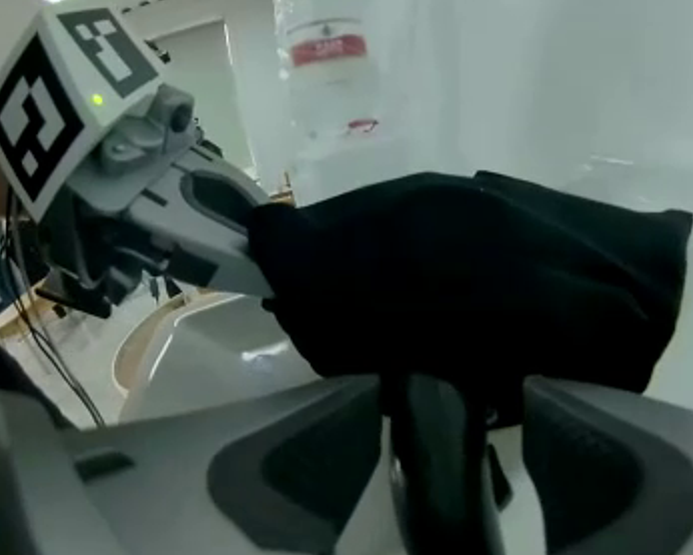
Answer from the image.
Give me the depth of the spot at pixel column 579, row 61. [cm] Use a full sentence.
The spot at pixel column 579, row 61 is at a depth of 25.4 cm.
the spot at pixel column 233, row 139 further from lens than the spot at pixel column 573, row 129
Yes.
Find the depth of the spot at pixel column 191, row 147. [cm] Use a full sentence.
The z-distance from the camera to the spot at pixel column 191, row 147 is 18.4 cm.
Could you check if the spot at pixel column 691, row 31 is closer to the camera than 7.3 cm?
No.
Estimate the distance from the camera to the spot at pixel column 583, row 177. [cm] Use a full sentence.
The depth of the spot at pixel column 583, row 177 is 32.9 cm.
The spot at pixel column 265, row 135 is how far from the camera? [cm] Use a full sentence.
The distance between the camera and the spot at pixel column 265, row 135 comes out to 306.3 cm.
